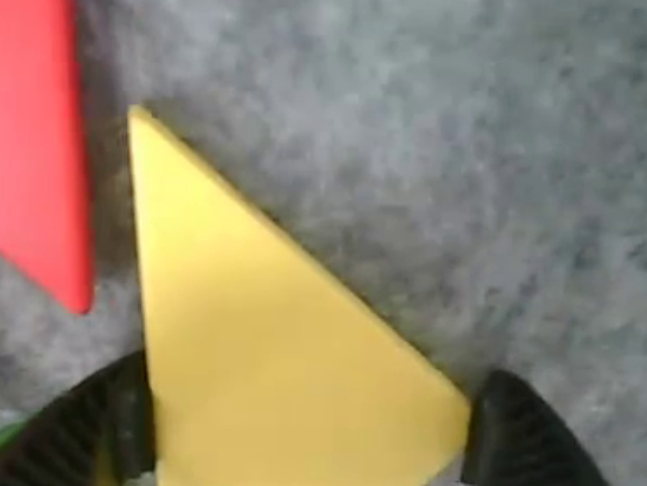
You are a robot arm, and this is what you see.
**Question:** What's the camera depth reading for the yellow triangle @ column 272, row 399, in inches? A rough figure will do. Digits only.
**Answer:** 4

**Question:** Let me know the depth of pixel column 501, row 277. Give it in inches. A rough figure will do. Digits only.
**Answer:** 5

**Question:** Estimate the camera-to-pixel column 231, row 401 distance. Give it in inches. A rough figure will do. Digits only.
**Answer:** 4

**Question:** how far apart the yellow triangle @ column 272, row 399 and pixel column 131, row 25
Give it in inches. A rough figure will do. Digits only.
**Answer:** 2

